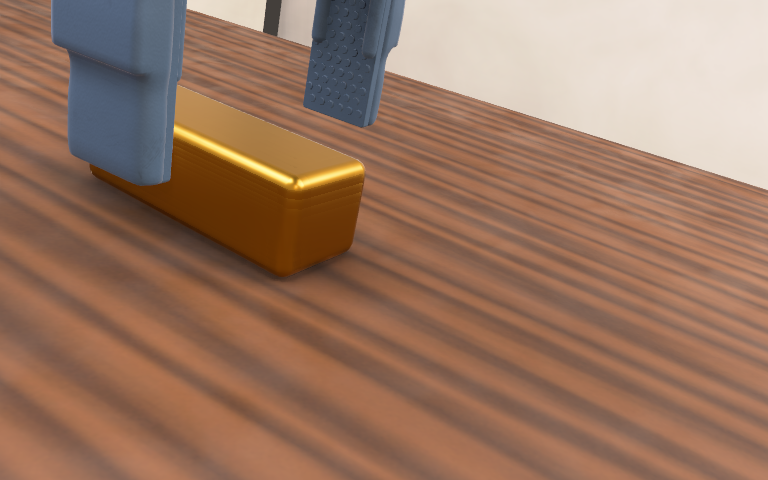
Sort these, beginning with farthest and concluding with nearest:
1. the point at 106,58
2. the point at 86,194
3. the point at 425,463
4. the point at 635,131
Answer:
1. the point at 635,131
2. the point at 86,194
3. the point at 425,463
4. the point at 106,58

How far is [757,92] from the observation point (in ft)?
5.316

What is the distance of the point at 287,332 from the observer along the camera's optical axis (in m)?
0.258

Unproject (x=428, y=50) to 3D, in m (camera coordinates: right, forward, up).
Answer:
(0.124, 1.993, 0.528)

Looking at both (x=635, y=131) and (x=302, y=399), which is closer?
(x=302, y=399)

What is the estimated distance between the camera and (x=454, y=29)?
1.938 meters

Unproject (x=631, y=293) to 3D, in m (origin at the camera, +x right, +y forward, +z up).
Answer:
(0.119, 0.345, -0.026)

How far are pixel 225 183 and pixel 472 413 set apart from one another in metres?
0.135

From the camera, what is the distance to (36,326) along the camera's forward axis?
9.18 inches

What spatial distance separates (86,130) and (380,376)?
123mm

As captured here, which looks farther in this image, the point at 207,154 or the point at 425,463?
the point at 207,154

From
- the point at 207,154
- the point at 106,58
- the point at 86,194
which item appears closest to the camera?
the point at 106,58

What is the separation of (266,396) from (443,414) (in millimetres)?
57

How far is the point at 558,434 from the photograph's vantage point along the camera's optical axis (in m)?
0.234

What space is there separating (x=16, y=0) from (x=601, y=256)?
60.8 cm

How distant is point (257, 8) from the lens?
2077 mm

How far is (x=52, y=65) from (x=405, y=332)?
14.79 inches

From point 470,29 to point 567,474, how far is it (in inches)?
71.74

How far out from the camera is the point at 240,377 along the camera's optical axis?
22.9 cm

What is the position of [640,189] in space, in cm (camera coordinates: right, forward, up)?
(18.2, 50.8, 3.6)

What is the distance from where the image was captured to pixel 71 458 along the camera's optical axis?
186 millimetres

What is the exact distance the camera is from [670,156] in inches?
68.93

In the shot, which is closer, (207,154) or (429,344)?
(429,344)
